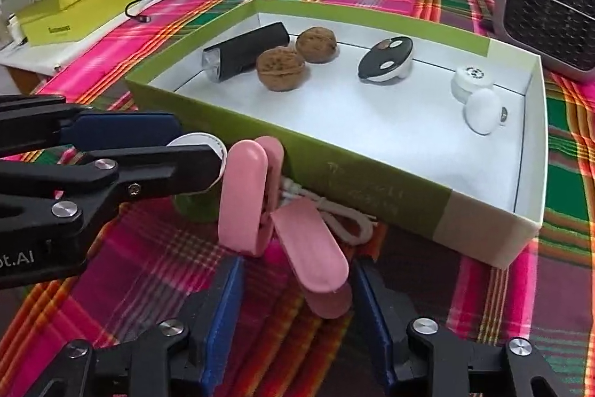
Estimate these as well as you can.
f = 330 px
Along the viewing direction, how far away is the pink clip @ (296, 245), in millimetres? roughly 117 mm
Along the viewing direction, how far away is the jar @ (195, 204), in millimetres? roughly 157 mm
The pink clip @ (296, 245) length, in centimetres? roughly 4.7 cm
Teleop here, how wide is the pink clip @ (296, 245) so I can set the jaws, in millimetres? roughly 18 mm
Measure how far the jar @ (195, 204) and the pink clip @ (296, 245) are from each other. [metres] roughly 0.064 m
